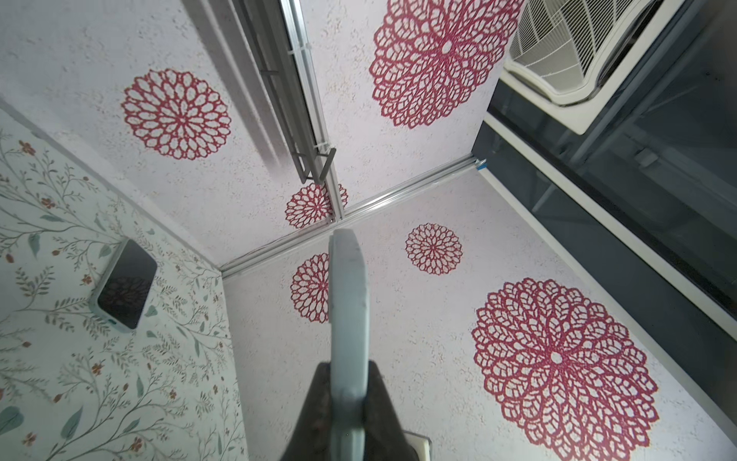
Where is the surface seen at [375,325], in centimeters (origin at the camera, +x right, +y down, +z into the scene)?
(8.1, 25.8, 73.2)

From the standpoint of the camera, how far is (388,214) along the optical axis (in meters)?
0.900

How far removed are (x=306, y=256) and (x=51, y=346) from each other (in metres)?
0.615

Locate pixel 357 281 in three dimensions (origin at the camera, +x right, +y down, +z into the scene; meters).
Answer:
(0.003, 0.014, 0.075)

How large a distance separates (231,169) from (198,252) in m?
0.293

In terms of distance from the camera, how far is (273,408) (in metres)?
0.665

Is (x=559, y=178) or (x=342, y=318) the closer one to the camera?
(x=342, y=318)

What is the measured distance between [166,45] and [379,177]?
1.939 feet

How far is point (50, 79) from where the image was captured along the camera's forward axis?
0.375 meters

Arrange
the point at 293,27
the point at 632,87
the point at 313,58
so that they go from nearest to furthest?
the point at 293,27
the point at 313,58
the point at 632,87

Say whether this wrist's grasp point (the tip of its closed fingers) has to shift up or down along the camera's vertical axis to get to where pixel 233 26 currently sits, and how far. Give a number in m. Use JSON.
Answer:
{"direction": "up", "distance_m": 0.355}

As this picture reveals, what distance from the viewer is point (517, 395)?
2.001 feet

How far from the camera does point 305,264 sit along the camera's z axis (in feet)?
2.804

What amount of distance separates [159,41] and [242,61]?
4.72 inches

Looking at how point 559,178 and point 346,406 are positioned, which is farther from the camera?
point 559,178

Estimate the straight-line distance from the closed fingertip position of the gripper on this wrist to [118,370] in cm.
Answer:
42.5

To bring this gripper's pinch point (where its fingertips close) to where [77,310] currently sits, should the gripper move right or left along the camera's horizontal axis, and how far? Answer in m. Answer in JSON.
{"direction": "left", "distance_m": 0.344}

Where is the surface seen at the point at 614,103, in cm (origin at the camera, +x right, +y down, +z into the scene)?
(154.0, -66.9, 147.7)

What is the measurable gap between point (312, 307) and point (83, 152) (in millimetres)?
598

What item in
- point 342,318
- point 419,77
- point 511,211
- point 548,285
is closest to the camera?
point 342,318

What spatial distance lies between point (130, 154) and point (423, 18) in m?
0.624

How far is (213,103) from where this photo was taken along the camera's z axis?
0.489 meters

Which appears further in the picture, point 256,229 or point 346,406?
point 256,229

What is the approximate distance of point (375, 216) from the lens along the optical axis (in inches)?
35.58

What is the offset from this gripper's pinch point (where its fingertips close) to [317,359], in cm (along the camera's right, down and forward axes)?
(-7.9, 28.5, 61.5)

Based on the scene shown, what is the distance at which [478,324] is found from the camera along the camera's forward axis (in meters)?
0.697

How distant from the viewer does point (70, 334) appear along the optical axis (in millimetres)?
311
